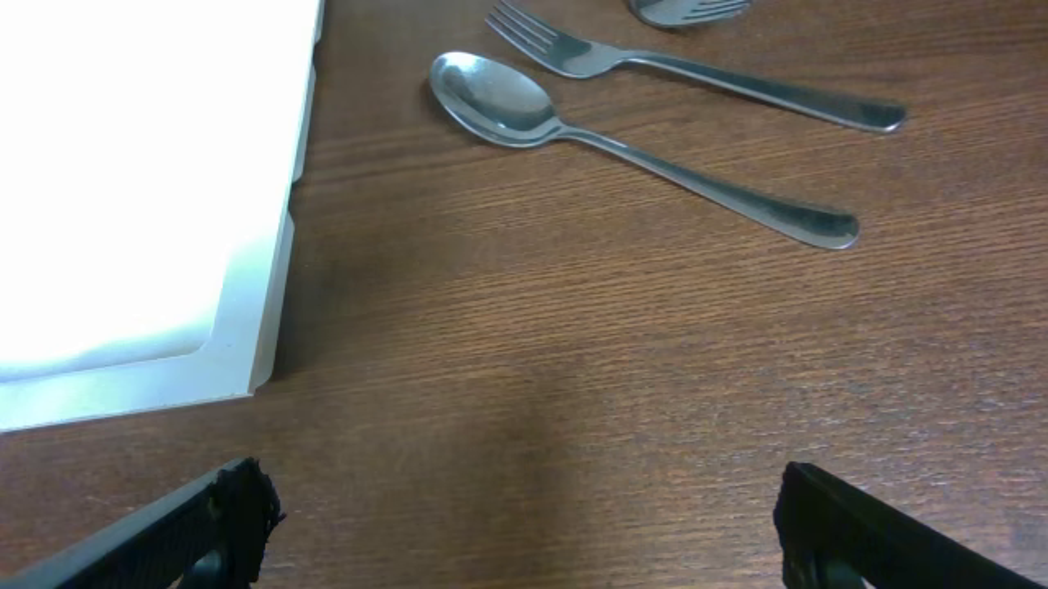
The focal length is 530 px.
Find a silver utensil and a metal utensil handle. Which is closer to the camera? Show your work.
Silver utensil: pixel (493, 98), depth ≈ 25.9 cm
Metal utensil handle: pixel (871, 115), depth ≈ 22.8 cm
Depths: 22.8 < 25.9
Closer to the camera: metal utensil handle
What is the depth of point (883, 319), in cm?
18.9
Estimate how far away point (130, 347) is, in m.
0.24
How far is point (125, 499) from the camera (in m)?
0.21
